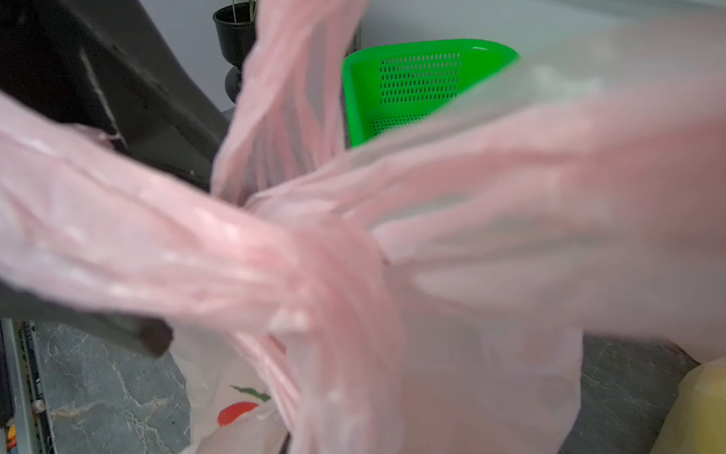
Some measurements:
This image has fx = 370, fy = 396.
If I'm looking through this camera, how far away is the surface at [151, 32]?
0.07 m
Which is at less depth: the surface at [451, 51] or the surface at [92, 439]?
the surface at [92, 439]
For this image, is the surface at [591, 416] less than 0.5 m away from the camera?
yes
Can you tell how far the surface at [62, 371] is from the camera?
0.34 m
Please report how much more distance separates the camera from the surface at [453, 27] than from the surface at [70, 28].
0.60 m
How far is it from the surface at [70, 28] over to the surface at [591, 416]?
0.40 m
